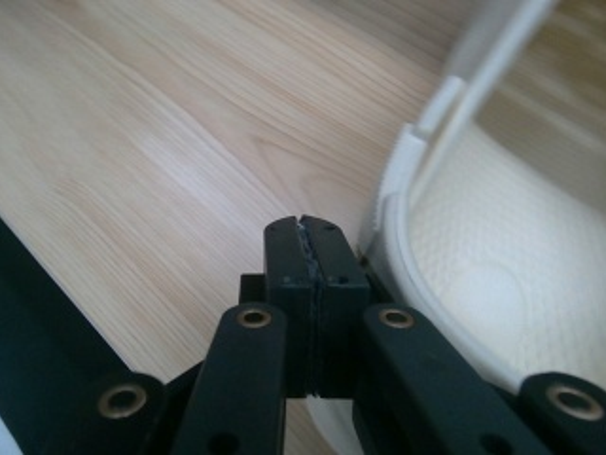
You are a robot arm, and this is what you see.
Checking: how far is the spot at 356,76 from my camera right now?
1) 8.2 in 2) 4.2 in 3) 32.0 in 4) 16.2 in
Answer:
1
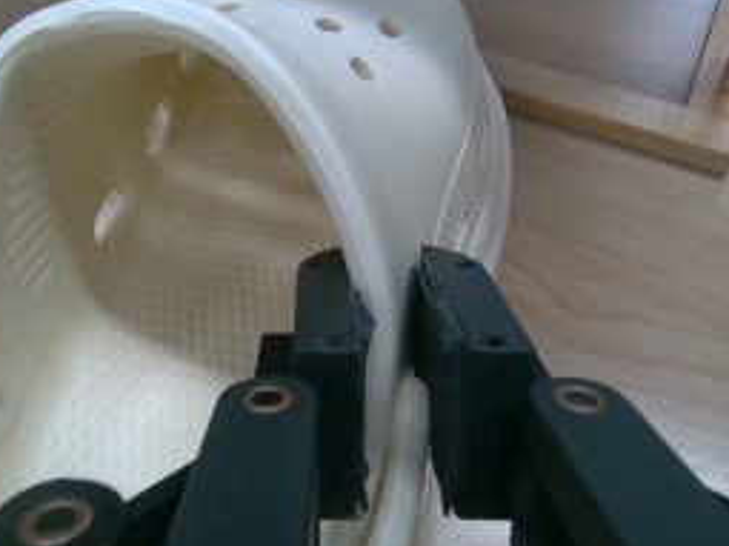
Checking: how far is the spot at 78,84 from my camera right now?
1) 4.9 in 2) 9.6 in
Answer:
1
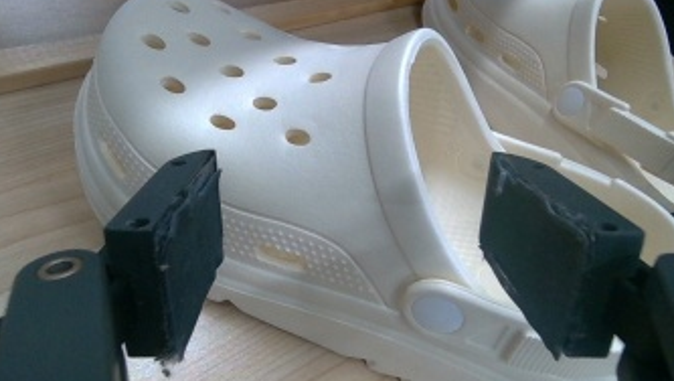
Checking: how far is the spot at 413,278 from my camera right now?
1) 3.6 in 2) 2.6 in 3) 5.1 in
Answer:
3
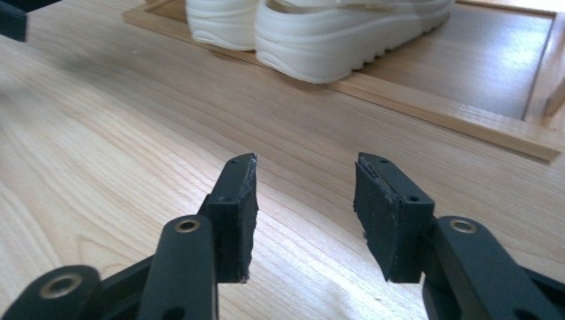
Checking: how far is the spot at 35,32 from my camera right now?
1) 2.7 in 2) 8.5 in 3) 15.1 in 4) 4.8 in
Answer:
3
